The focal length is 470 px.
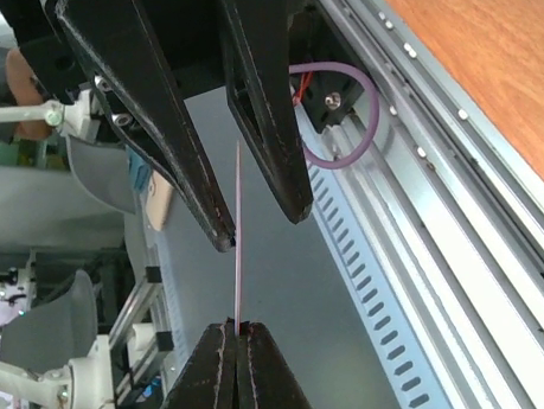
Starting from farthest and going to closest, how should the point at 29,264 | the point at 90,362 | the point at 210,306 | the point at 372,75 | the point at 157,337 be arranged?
the point at 29,264, the point at 90,362, the point at 157,337, the point at 210,306, the point at 372,75

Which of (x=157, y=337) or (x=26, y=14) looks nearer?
(x=26, y=14)

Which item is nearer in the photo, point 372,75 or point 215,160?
point 372,75

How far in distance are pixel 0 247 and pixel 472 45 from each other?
335.5cm

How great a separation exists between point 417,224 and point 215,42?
22.0 cm

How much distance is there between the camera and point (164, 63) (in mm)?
123

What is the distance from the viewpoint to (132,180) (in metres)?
0.831

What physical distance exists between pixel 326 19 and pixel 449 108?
0.509 ft

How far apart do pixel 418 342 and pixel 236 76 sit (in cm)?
24.1

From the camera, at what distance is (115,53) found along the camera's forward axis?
0.120 metres

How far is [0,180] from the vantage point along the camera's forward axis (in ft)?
9.181

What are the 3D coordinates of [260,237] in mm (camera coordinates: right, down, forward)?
(-13, 35, 501)

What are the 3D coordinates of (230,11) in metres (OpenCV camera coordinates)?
(-0.012, -0.054, 0.128)

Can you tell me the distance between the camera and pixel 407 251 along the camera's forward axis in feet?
1.098

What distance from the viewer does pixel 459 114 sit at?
0.313m

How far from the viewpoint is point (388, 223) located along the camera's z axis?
350 millimetres

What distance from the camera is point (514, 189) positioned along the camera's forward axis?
0.281 m

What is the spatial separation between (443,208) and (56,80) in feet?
0.820

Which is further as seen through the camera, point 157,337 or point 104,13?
point 157,337

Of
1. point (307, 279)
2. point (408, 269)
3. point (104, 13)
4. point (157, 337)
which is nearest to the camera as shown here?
point (104, 13)

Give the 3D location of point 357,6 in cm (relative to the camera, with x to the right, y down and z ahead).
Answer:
(7.4, -17.2, 40.2)

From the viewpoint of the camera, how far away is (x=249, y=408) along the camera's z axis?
2.53 inches

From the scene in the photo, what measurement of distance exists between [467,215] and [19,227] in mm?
3240
